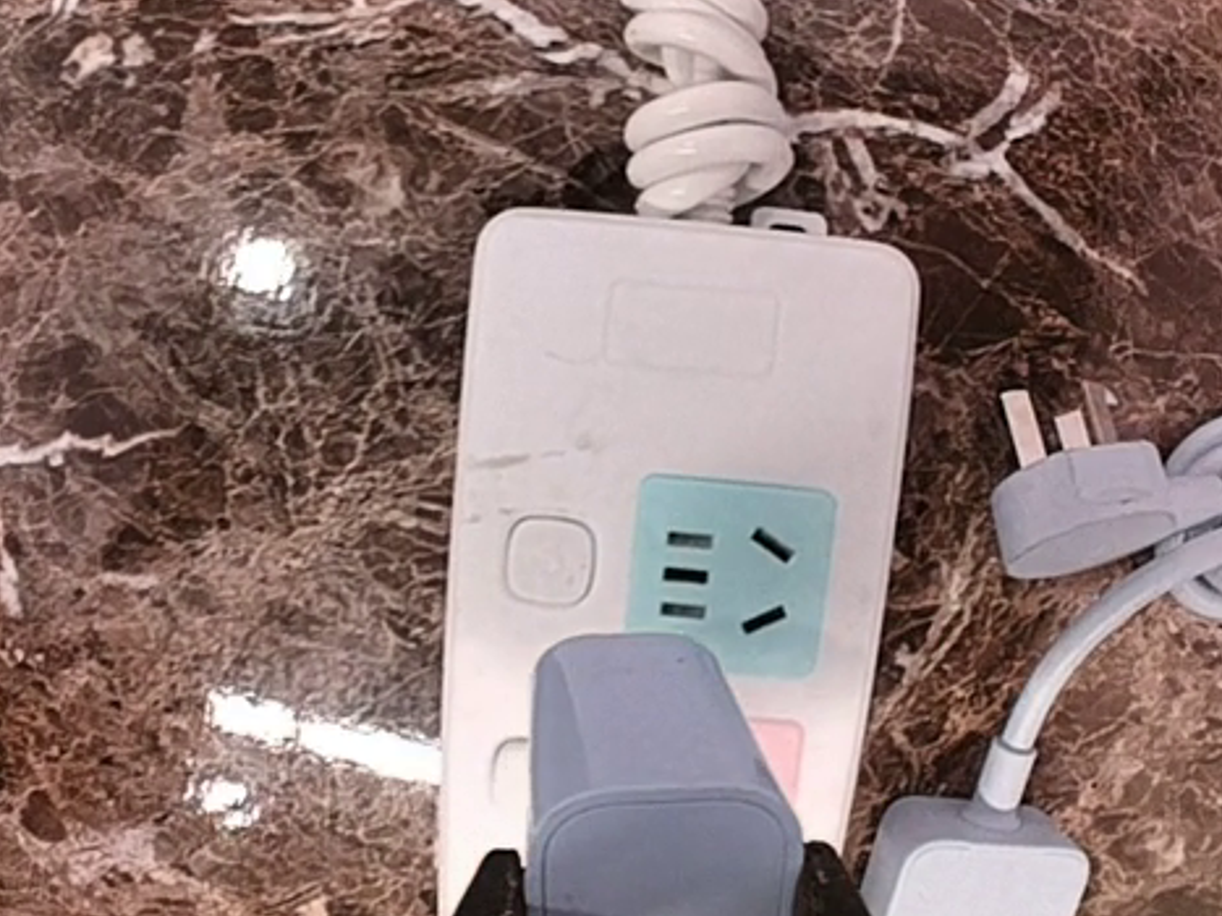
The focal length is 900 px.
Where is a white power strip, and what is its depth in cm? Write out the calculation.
Pixel: (679, 443)
Opposite edges: (451, 560), (884, 596)
Size in the image = sqrt((884 - 451)^2 + (596 - 560)^2) = 434 px
True size ≈ 7.7 cm
Distance from the camera = focal length * true size / size in the image = 900 * 7.7 / 434 = 16.0 cm
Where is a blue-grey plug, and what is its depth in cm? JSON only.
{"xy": [663, 864], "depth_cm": 7.9}
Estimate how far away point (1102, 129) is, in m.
0.179
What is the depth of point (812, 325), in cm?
15.1
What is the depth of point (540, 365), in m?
0.153
